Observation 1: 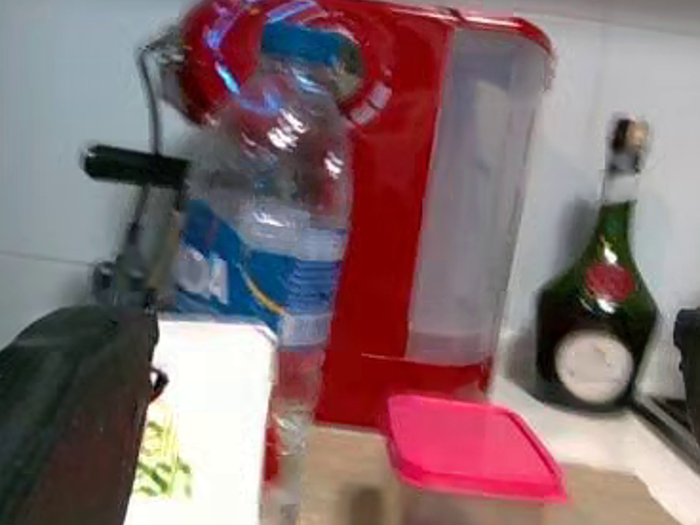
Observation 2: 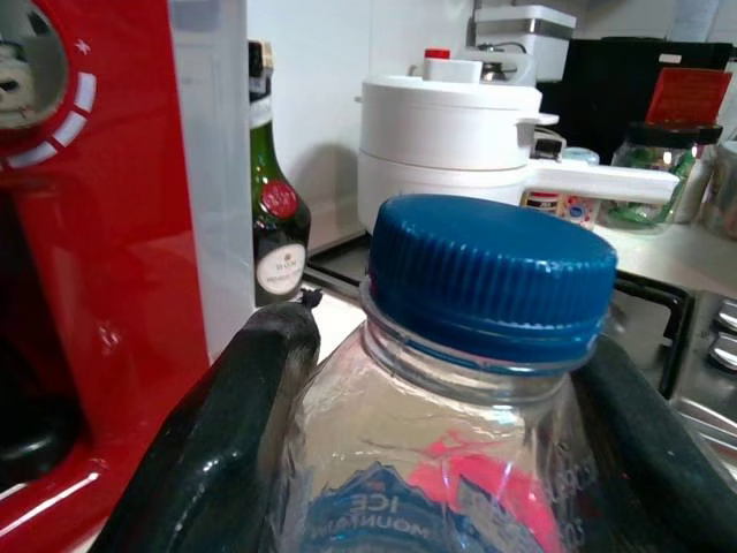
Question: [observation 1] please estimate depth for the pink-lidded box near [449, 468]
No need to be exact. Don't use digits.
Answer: Twenty-eight centimetres

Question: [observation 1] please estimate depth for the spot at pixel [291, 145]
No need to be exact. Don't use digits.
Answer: Twenty-seven centimetres

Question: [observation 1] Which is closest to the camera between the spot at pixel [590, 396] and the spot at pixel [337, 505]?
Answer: The spot at pixel [337, 505]

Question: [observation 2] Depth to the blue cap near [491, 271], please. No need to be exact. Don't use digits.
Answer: Five centimetres

